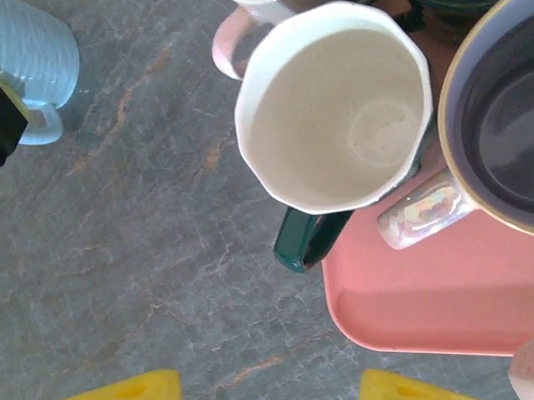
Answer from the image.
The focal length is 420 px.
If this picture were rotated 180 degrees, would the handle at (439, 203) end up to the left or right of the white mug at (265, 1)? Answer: left
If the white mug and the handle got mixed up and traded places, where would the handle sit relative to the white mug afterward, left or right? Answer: left
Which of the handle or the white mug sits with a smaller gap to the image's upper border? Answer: the white mug
